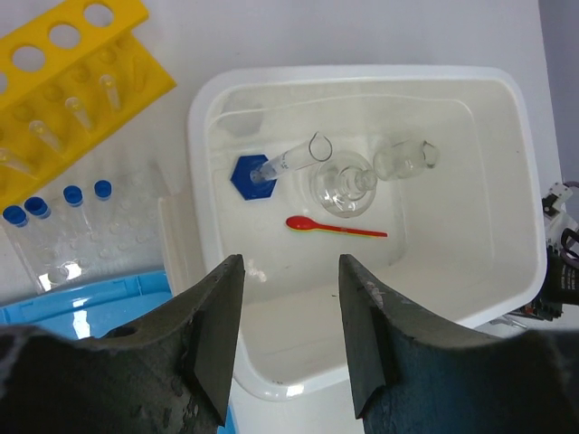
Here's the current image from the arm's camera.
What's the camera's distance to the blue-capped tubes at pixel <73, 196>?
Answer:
0.280 m.
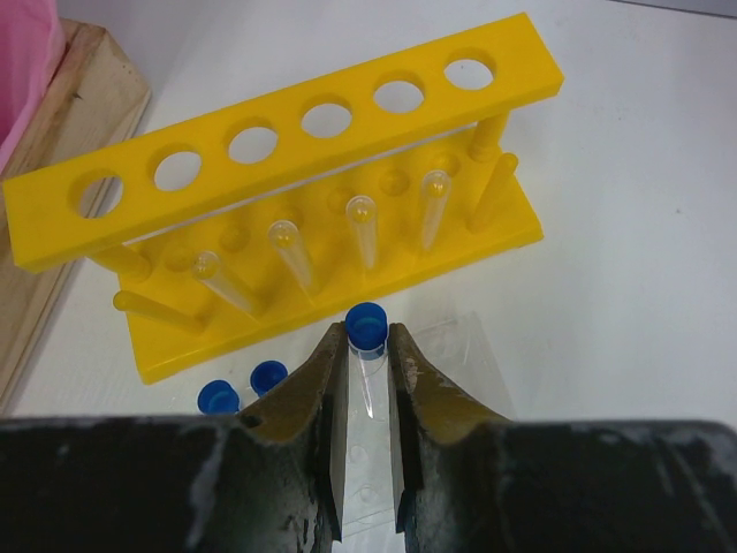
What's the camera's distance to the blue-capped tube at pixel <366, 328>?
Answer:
0.138 m.
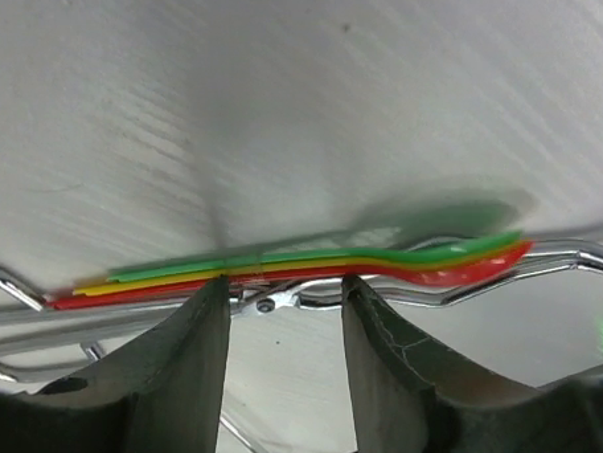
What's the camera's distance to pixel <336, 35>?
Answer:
0.096 m.
